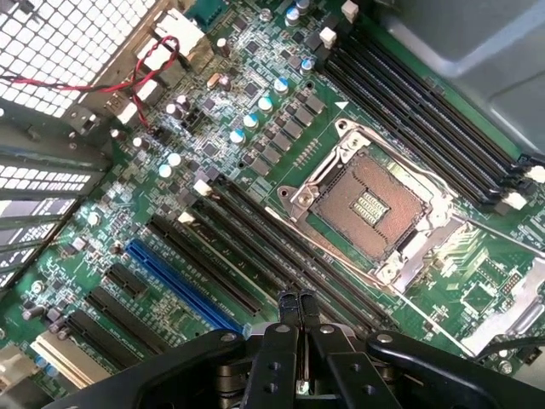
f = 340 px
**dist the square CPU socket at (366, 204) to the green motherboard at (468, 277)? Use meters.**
0.081 m

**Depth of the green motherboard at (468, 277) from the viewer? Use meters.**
0.213 m

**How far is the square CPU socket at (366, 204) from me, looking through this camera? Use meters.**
0.212 m

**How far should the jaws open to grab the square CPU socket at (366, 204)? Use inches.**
2.3 in

